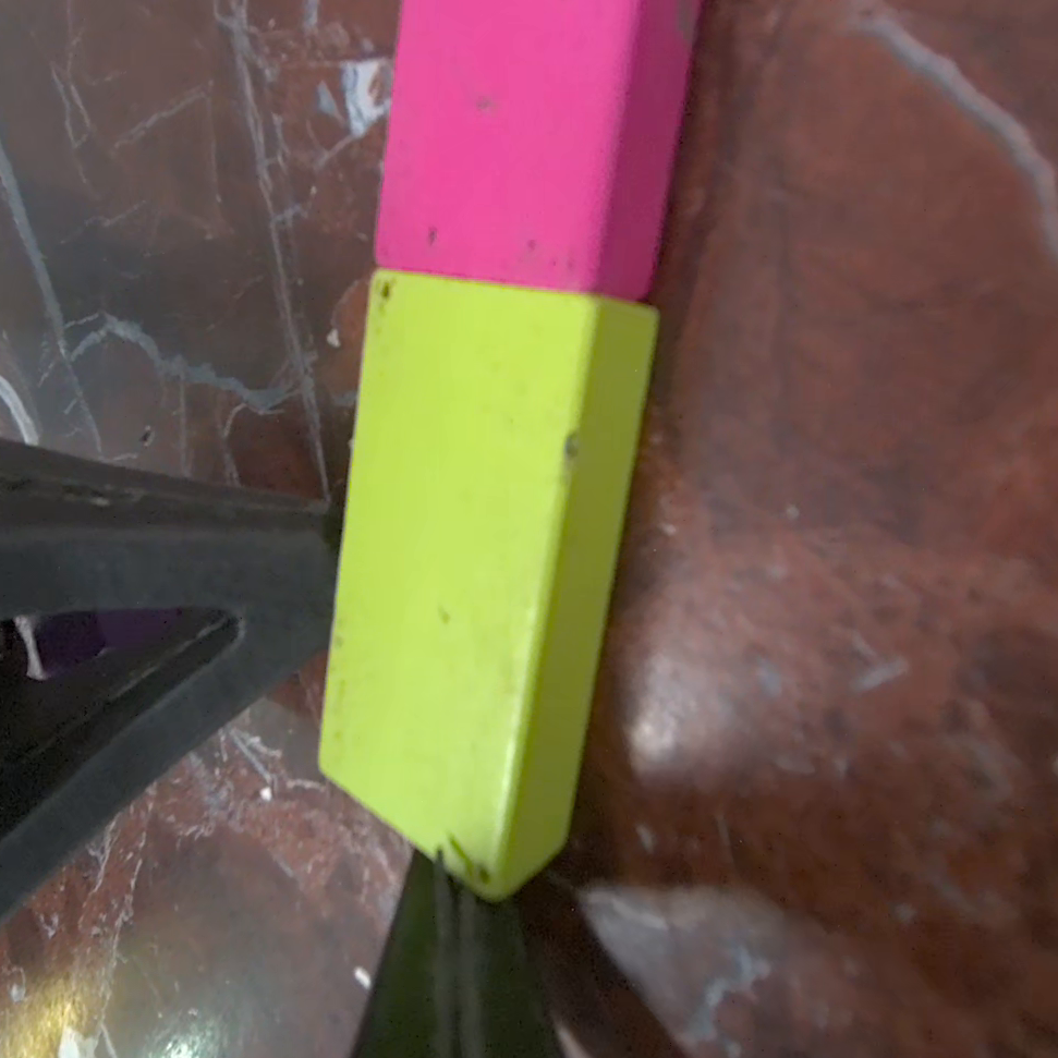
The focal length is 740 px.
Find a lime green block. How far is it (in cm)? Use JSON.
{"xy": [507, 374], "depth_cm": 7.3}
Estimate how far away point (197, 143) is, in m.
0.132
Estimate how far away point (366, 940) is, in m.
0.112
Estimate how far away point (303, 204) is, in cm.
11.5
